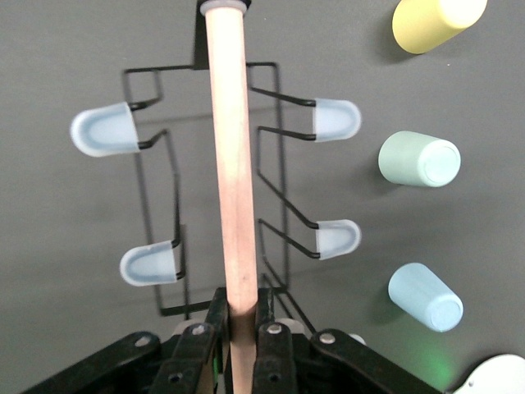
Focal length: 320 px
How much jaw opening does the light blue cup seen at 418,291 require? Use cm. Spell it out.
Seven centimetres
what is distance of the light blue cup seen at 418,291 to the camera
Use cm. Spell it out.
Forty-five centimetres
